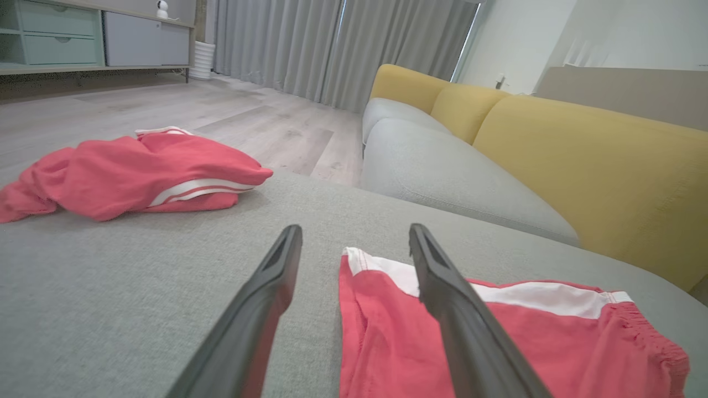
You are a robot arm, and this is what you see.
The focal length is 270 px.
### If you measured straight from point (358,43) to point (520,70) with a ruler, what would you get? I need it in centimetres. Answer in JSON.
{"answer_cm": 208.9}

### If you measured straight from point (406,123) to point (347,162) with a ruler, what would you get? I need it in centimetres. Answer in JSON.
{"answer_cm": 47.6}

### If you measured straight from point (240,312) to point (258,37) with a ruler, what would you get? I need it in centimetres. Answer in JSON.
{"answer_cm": 408.0}

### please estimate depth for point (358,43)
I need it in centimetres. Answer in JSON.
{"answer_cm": 329.4}

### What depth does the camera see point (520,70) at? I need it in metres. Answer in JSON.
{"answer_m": 1.896}

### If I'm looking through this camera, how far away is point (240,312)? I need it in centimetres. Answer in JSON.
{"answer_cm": 6.6}

